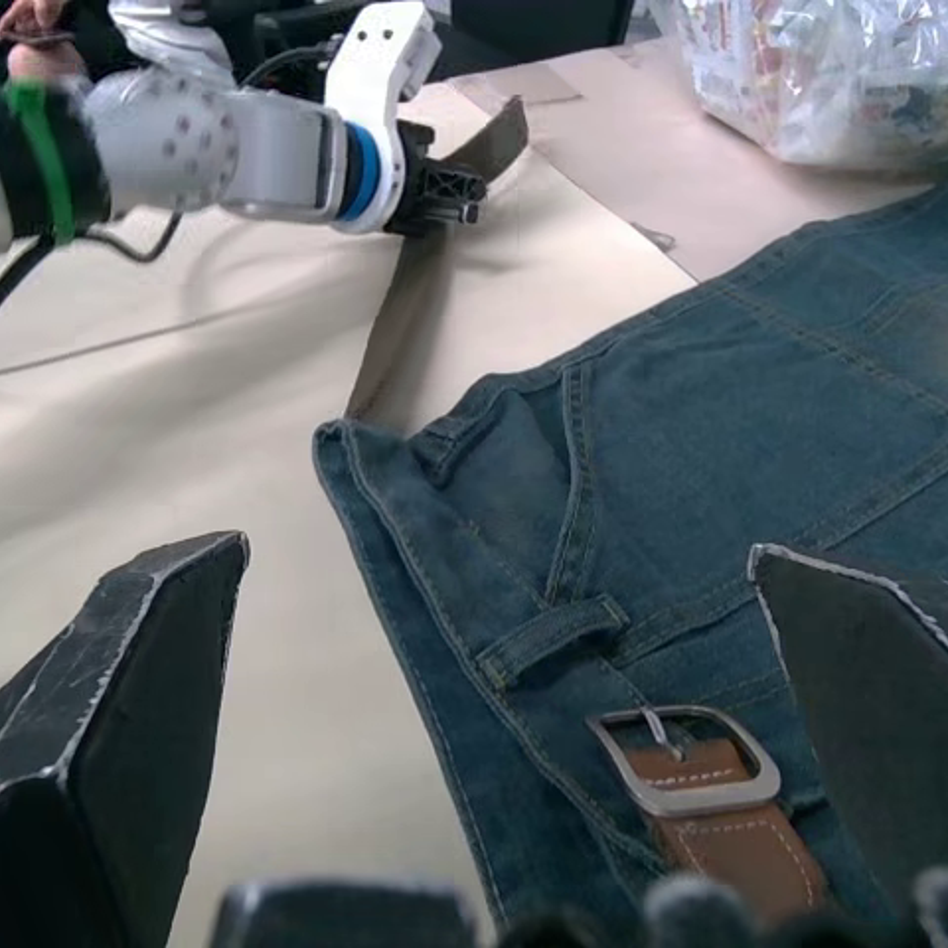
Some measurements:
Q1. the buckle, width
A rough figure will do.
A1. 4 centimeters

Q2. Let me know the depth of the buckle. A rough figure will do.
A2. 18 centimeters

